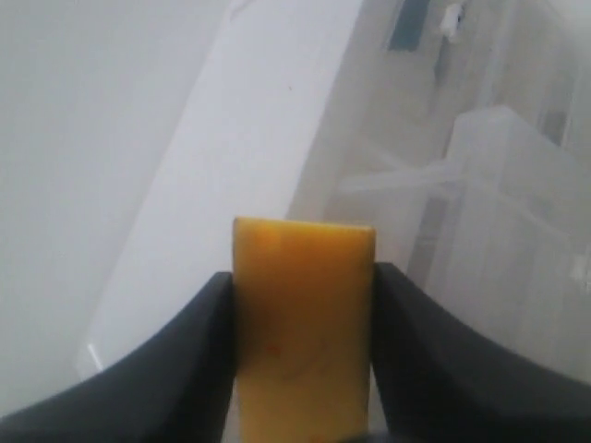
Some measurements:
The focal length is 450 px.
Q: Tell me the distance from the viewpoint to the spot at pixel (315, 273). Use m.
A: About 0.105 meters.
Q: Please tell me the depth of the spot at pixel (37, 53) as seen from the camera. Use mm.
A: About 340 millimeters.
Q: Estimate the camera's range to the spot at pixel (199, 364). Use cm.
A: About 8.0 centimeters.
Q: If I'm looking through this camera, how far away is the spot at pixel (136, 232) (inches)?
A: About 14.6 inches.
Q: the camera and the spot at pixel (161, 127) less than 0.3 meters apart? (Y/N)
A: N.
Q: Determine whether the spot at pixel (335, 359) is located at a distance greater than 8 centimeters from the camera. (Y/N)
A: Y.
